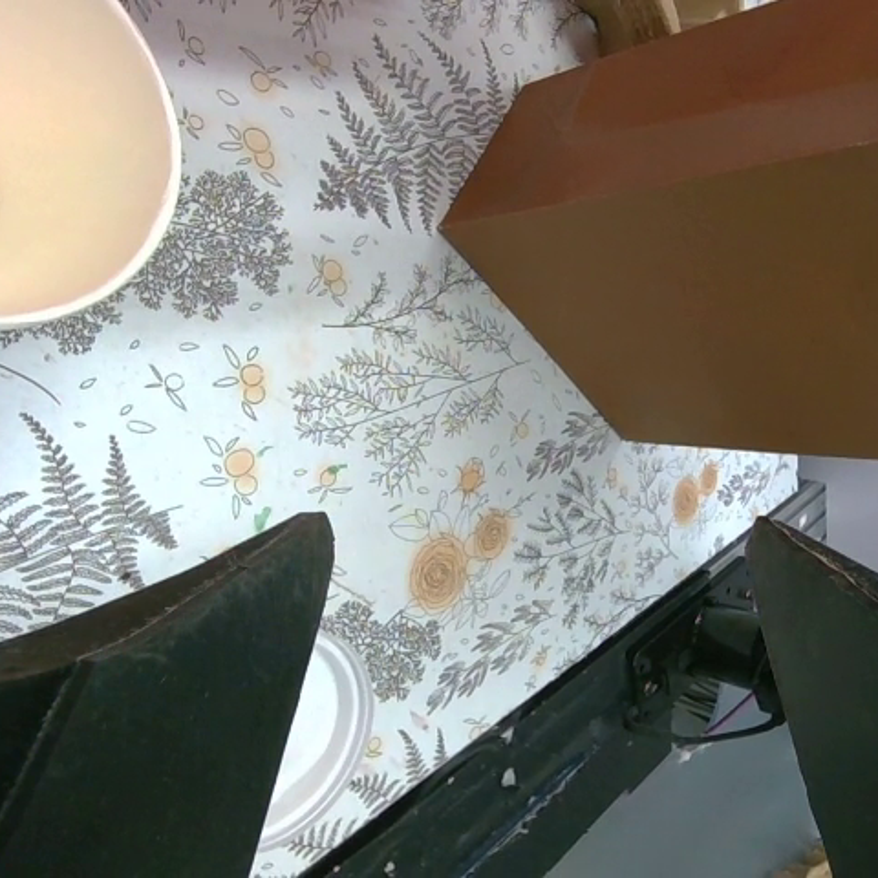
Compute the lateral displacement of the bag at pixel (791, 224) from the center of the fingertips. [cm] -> Right 9.3 centimetres.
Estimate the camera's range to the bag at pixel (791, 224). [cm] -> 27.1 centimetres.
